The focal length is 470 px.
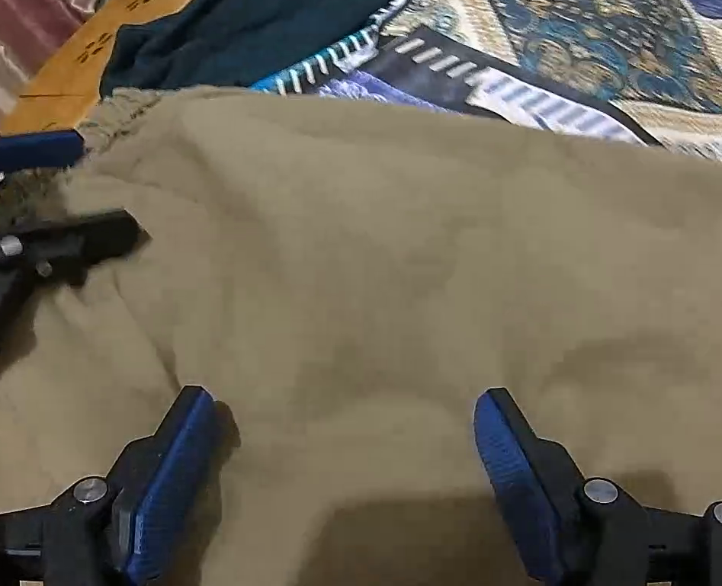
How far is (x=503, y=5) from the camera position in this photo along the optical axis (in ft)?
0.705

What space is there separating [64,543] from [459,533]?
0.086 m

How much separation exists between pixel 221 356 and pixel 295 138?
8.5 centimetres

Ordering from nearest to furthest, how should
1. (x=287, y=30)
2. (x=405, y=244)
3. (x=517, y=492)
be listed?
(x=517, y=492) → (x=405, y=244) → (x=287, y=30)

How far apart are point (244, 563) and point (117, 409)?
0.056m

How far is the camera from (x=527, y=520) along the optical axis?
78 millimetres

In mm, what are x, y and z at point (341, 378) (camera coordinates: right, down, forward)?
(-5, 23, 128)

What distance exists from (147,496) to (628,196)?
171 mm

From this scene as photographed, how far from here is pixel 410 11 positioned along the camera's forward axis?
247 mm

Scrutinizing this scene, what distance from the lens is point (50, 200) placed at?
16.7cm

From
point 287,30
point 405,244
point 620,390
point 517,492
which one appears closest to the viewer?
point 517,492

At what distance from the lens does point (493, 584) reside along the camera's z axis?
95 millimetres

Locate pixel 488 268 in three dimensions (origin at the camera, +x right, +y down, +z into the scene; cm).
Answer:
(3.9, -0.7, 14.1)

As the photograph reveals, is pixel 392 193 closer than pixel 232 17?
Yes

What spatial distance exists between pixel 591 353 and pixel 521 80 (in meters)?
0.144

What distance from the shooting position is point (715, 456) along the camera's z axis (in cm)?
10.3

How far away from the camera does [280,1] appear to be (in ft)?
1.076

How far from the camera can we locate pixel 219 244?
15.2 cm

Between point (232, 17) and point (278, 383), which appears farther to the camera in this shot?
point (232, 17)

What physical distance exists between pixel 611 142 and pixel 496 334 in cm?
10.1

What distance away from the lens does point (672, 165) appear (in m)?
0.151

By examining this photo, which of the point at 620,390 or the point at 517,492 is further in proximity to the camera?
the point at 620,390

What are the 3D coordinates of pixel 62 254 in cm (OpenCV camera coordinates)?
(-9.4, -1.2, 12.9)
